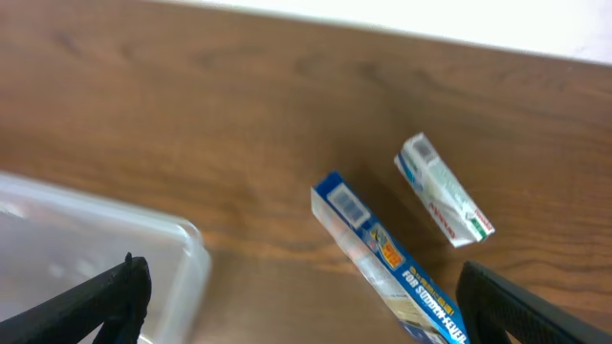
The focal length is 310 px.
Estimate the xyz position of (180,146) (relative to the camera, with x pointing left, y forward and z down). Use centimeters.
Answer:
(14.7, 37.0, -2.9)

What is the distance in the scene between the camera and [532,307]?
0.218ft

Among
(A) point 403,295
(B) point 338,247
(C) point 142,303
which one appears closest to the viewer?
(C) point 142,303

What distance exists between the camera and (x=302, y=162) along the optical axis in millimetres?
370

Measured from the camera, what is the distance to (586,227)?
35.5 centimetres

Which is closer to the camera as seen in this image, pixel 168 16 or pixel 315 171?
pixel 315 171

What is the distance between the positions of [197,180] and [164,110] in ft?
0.346

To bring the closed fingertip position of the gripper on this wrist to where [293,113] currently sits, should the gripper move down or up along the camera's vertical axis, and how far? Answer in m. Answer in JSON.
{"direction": "up", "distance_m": 0.108}

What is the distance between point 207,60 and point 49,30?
8.93 inches

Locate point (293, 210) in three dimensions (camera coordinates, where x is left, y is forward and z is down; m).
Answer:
(0.011, 0.348, 0.045)

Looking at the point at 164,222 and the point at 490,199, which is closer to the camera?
the point at 164,222

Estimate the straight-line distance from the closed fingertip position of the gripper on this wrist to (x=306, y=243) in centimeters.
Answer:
24.5

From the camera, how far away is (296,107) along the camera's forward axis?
1.305 ft

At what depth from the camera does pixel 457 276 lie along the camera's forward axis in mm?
329

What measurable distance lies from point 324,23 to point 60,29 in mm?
369

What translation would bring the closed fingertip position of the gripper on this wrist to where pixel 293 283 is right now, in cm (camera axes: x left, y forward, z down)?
(1.0, 22.5, 8.2)

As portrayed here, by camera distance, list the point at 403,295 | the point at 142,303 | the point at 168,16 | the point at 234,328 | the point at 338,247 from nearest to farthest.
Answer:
the point at 142,303
the point at 403,295
the point at 234,328
the point at 338,247
the point at 168,16

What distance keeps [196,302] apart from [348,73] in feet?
1.096

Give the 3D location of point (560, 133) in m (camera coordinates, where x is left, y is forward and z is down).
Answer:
(-0.338, 0.402, -0.049)

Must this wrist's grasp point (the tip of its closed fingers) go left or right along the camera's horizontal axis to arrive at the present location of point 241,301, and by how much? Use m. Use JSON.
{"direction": "left", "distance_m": 0.062}

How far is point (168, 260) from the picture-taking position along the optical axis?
32.2cm

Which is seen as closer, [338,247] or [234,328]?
[234,328]

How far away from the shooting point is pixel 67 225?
1.083 ft

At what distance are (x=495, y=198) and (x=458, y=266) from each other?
0.098 m

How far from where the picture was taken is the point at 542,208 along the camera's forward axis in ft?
1.187

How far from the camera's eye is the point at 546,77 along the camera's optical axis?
0.435 m

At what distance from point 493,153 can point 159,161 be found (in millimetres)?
408
